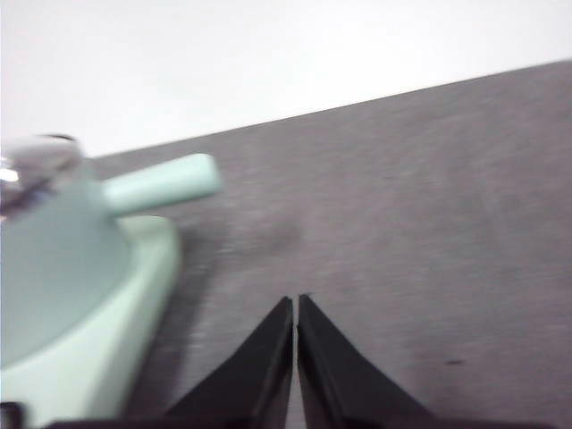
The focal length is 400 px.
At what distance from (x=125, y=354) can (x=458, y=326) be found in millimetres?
210

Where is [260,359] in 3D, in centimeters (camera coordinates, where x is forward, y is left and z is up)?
(8.4, 0.7, -3.0)

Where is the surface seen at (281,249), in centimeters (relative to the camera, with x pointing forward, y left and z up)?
(38.0, 1.1, -3.5)

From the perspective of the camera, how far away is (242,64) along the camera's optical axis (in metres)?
0.670

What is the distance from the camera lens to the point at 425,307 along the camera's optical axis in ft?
0.921

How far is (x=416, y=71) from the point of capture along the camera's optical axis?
0.666m

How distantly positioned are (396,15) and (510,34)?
18.2 cm

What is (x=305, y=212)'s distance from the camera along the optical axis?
1.405 ft

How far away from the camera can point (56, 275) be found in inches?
9.72

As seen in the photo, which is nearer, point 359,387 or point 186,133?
point 359,387

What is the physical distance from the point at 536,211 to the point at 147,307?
32.0 cm

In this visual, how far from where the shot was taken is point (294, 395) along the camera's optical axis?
246mm

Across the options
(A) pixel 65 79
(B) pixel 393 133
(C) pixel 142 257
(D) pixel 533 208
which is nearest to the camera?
(C) pixel 142 257

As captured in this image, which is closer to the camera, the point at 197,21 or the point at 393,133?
the point at 393,133

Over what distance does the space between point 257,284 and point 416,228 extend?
0.489ft

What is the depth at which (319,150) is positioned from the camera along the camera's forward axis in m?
0.562

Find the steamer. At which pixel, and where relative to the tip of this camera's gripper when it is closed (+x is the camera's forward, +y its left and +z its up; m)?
(53,259), offset (0.121, 0.145, 0.002)

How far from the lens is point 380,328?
274 millimetres
